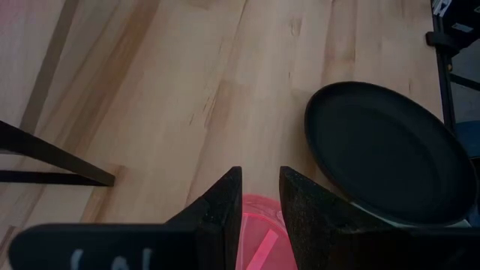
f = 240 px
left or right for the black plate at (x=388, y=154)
Right.
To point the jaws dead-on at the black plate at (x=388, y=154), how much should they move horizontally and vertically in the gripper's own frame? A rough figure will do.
Right: 17 cm, then down: 6 cm.
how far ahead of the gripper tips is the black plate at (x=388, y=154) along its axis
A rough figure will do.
Around 18 cm.
